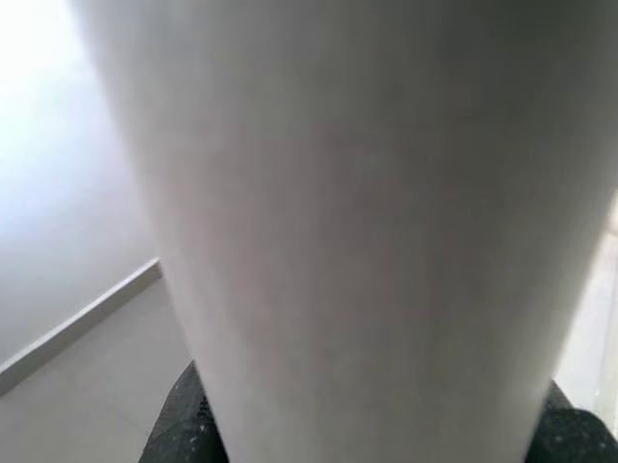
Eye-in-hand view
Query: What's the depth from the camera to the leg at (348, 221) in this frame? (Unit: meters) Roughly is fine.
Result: 0.05
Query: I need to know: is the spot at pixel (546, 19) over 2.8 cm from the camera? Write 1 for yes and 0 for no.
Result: 1
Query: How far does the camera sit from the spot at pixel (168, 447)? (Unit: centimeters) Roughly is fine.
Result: 7
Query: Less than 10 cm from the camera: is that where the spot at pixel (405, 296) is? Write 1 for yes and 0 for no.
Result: 1
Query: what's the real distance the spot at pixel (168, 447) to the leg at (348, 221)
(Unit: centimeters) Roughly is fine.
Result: 5
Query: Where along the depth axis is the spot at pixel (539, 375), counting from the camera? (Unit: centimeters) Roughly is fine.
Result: 6
